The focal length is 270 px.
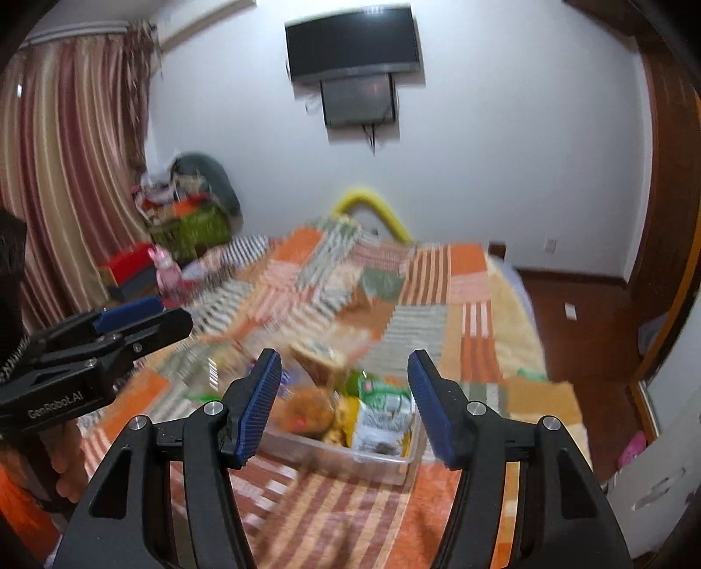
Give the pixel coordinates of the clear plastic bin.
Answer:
(351, 455)

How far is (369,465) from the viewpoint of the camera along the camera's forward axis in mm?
219

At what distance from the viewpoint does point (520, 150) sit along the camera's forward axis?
1.146 m

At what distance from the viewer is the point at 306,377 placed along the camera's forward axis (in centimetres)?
25.9

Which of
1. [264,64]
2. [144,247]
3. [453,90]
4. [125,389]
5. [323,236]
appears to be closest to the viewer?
[125,389]

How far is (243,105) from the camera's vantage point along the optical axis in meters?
1.374

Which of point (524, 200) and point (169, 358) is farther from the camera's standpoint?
point (524, 200)

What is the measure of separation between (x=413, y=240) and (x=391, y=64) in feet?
3.545

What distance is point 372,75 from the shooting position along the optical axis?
1.091 m

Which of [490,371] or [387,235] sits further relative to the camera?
[387,235]

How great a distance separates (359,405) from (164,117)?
2.432m

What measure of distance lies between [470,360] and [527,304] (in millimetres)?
299

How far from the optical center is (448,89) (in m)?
1.085

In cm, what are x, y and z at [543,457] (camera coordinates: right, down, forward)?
(5.4, 4.4, 4.7)

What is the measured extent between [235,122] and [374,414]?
1.892 metres

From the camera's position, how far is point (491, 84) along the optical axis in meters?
0.985

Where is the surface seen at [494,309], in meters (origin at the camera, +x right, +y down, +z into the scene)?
(0.333, 0.040, 0.525)

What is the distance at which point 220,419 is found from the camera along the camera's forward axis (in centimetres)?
6.8
